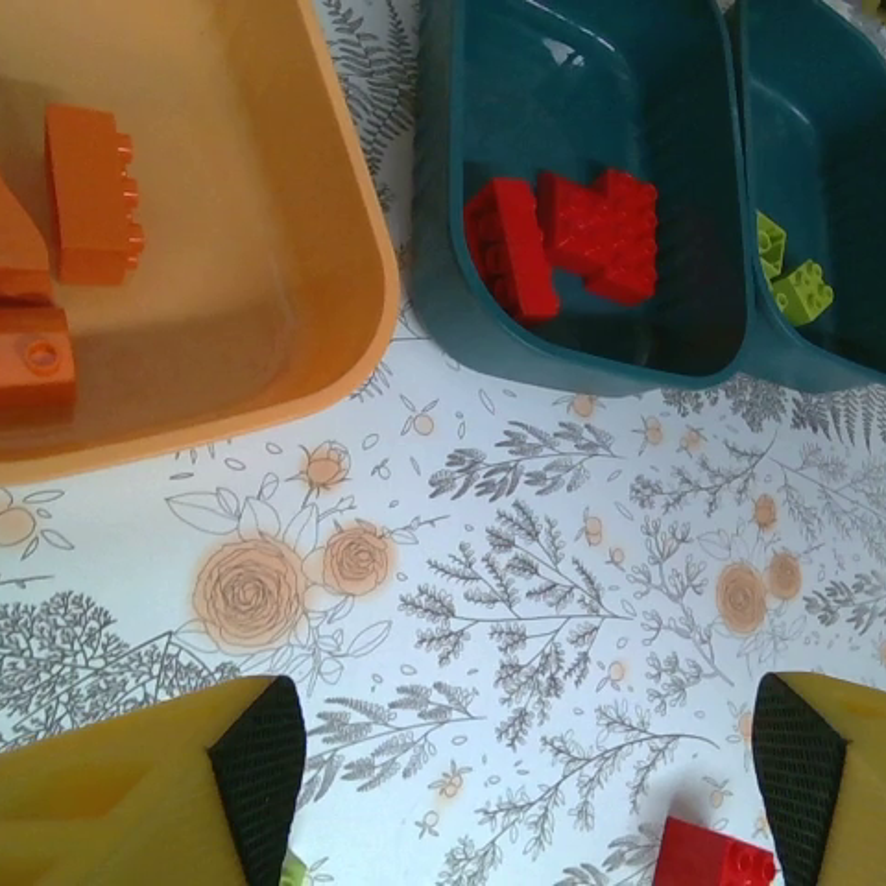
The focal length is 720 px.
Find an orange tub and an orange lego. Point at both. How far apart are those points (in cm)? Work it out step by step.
Orange tub: at (255, 312), depth: about 27.7 cm
Orange lego: at (87, 152), depth: about 22.6 cm
Difference across the image: about 5.5 cm
Depth difference = 27.7 - 22.6 = 5.1 cm
Total distance = sqrt(difference across the image^2 + depth difference^2) = sqrt(5.5^2 + 5.1^2) = 7.5 cm
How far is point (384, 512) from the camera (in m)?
0.295
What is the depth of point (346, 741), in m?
0.268
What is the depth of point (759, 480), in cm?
42.3
